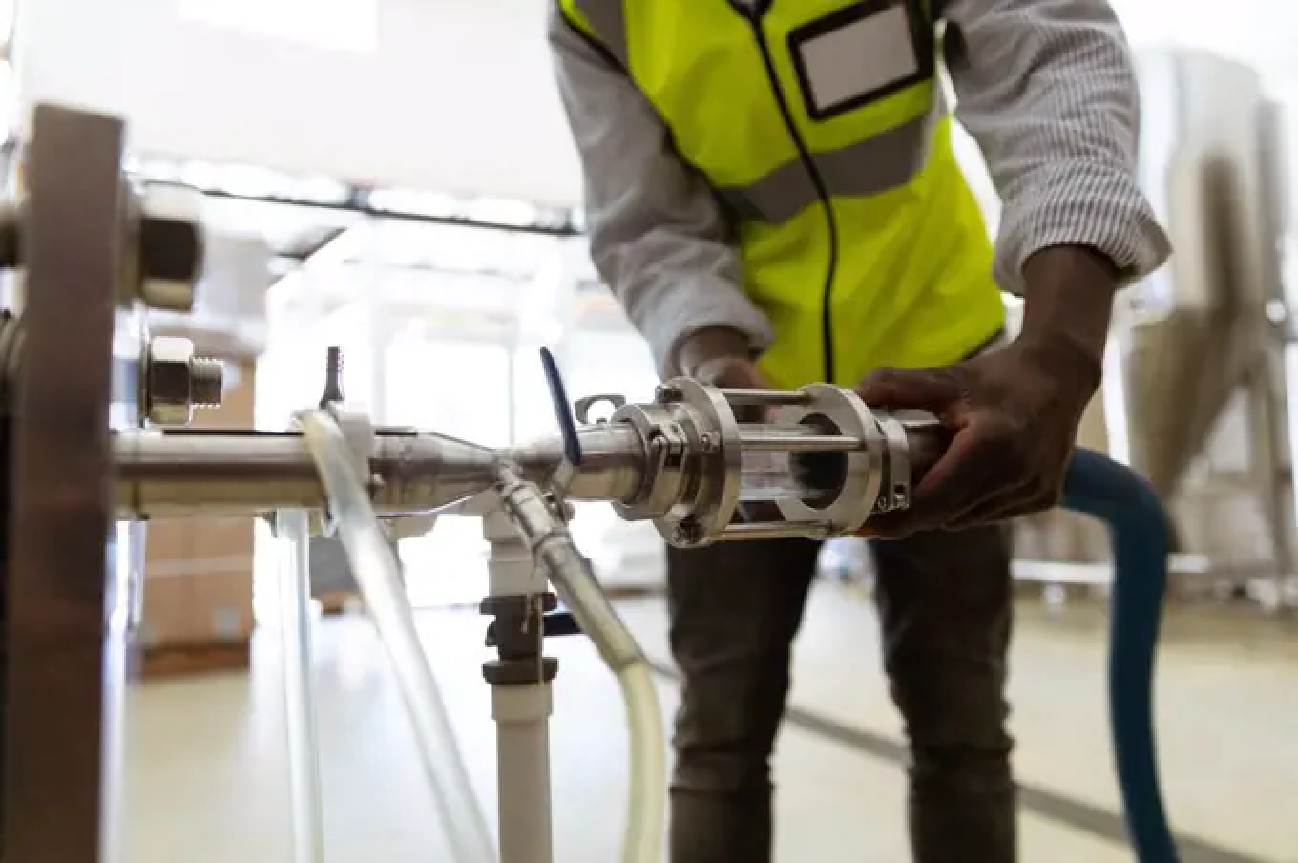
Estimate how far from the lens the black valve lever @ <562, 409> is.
104.8 cm
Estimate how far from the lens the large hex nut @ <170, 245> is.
82.5 cm
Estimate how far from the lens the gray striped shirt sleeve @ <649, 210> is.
172.5 cm
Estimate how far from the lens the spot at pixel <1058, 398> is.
123.7 cm
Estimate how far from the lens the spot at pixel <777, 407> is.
119.2 cm
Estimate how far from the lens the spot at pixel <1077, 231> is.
131.8 cm
